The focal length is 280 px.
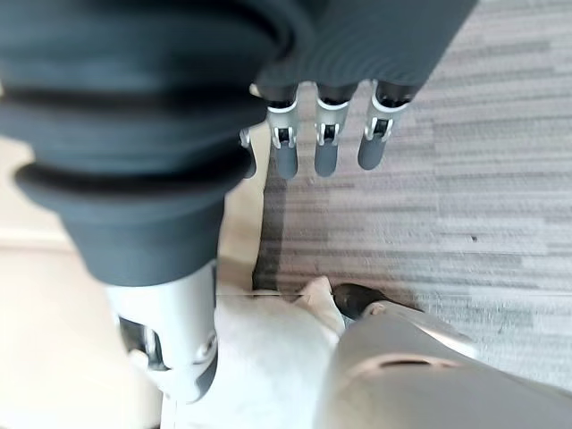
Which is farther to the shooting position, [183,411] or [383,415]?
[183,411]

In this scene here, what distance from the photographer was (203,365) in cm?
9.6

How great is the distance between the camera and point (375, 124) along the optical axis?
15.1cm

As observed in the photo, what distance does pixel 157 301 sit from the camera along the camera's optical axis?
2.75 inches

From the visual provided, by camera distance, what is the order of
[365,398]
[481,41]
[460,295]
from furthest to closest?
1. [481,41]
2. [460,295]
3. [365,398]

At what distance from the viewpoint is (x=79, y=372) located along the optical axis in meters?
0.303

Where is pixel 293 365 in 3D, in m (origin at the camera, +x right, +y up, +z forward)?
(0.026, -0.170, 0.351)

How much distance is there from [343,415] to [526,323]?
1.962 ft

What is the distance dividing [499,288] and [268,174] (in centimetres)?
53.4

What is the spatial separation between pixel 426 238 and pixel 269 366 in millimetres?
434

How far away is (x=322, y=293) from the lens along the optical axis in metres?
0.571

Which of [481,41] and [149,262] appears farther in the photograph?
[481,41]

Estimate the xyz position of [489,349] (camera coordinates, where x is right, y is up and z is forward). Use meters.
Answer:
(0.395, -0.220, 0.512)

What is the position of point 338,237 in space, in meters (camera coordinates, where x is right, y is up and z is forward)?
(0.147, -0.020, 0.630)

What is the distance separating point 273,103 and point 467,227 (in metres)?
0.590

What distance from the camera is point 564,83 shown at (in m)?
0.565

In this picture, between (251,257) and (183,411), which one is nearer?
(183,411)

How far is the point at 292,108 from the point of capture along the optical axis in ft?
0.429

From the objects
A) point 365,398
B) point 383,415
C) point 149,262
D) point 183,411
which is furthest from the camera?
point 183,411

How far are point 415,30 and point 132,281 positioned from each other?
8.7 centimetres

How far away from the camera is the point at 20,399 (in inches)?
12.23

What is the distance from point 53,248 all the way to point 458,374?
0.410 metres

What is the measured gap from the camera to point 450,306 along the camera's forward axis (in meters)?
0.544
